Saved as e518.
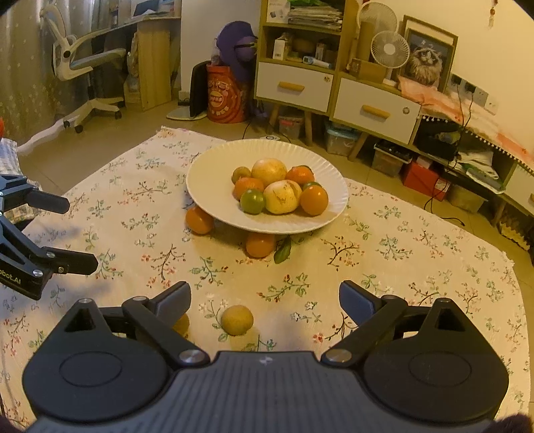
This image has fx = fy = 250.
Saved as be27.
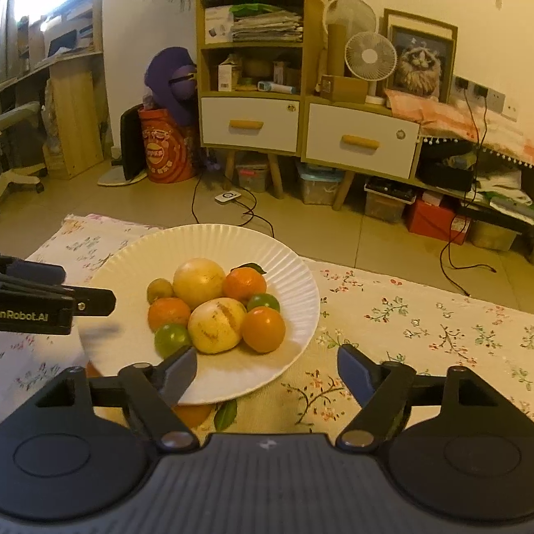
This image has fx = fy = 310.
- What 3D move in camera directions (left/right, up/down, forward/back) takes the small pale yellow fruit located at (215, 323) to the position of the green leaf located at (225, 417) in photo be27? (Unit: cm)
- right: 0.6 cm, down: 7.0 cm and back: 1.3 cm
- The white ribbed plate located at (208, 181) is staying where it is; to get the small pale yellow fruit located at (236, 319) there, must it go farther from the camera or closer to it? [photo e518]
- farther
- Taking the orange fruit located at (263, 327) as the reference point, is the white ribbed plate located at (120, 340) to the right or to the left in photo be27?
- left
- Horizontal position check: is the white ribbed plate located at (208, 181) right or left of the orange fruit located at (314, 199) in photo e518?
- left
